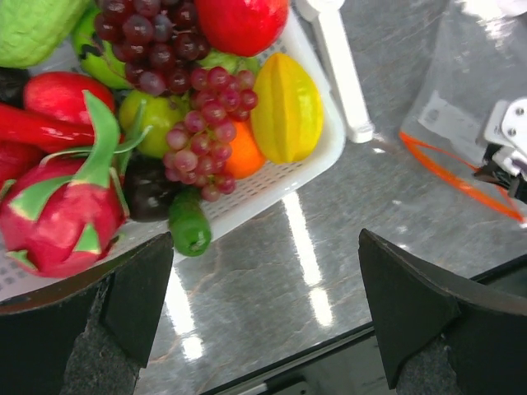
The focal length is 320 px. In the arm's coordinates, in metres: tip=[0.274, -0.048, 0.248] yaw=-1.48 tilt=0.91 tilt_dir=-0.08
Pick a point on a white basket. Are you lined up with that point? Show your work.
White basket: pixel (262, 189)
Going straight down, the gripper lands at: (233, 222)
Gap right in the picture ≈ 0.029 m
Gap up in the picture ≈ 0.029 m
Picture right, in the arm's axes = (cos(yaw), sin(yaw)) = (cos(-1.48), sin(-1.48)) = (0.091, -0.996)
Picture up, in the arm's axes = (-sin(yaw), cos(yaw)) = (0.996, 0.091)
Move = gap right × picture right + gap up × picture up = 0.029 × (0.091, -0.996) + 0.029 × (0.996, 0.091) = (0.032, -0.026) m
New position = tip + move = (0.274, -0.048) + (0.032, -0.026) = (0.306, -0.074) m
Distance to move = √(0.032² + (-0.026)²) = 0.041 m
Lined up (within 0.02 m)? 0.041 ≥ 0.02, so no
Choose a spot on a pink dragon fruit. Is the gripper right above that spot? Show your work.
Pink dragon fruit: pixel (62, 213)
Going straight down, the gripper lands at: (233, 222)
Gap right in the picture ≈ -0.133 m
Gap up in the picture ≈ 0.008 m
Picture right, in the arm's axes = (cos(yaw), sin(yaw)) = (cos(-1.48), sin(-1.48)) = (0.091, -0.996)
Picture up, in the arm's axes = (-sin(yaw), cos(yaw)) = (0.996, 0.091)
Move = gap right × picture right + gap up × picture up = -0.133 × (0.091, -0.996) + 0.008 × (0.996, 0.091) = (-0.004, 0.133) m
New position = tip + move = (0.274, -0.048) + (-0.004, 0.133) = (0.270, 0.085) m
Distance to move = √((-0.004)² + 0.133²) = 0.133 m
Lined up (within 0.02 m)? 0.133 ≥ 0.02, so no
